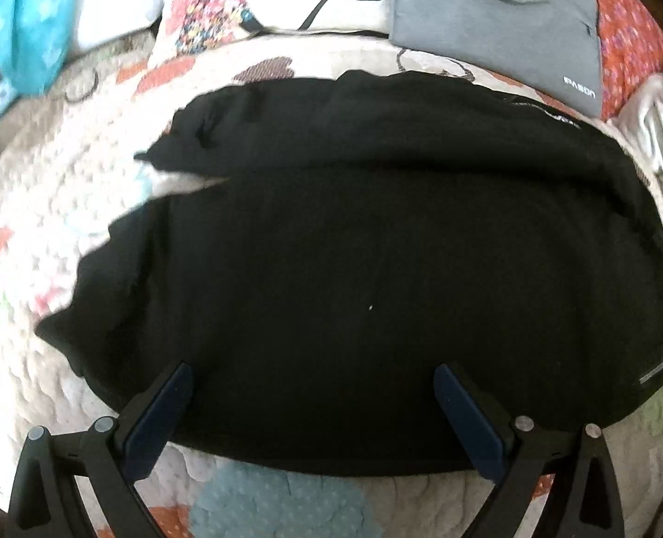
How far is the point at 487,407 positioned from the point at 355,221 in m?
0.097

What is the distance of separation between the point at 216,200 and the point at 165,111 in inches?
5.40

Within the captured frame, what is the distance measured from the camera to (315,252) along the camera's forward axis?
125 mm

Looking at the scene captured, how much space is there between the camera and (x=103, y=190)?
149 millimetres

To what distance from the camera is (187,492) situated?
78mm

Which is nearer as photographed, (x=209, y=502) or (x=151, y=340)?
(x=209, y=502)

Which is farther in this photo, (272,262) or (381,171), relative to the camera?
(381,171)

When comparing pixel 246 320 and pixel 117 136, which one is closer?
pixel 246 320

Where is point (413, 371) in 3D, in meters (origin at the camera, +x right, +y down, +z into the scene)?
(0.032, 0.039, 0.102)

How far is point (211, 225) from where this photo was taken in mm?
132

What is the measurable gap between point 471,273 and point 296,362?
0.281 feet

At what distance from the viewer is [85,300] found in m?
0.107

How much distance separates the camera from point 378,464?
0.290 ft

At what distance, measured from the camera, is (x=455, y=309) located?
113 millimetres

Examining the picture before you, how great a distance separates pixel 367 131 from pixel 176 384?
15.3cm

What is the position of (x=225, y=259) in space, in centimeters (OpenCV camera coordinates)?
(-4.8, -0.4, 12.4)

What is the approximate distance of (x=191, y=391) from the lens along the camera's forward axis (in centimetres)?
9.5

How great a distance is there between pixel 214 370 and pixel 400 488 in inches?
3.52

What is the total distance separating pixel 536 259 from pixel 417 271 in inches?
2.87

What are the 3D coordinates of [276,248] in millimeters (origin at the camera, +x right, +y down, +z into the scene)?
(-25, -9, 127)

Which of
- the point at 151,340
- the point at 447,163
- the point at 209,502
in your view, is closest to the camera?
the point at 209,502

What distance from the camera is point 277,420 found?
0.094 meters

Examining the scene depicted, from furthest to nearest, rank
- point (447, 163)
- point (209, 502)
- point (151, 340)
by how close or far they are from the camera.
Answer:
1. point (447, 163)
2. point (151, 340)
3. point (209, 502)
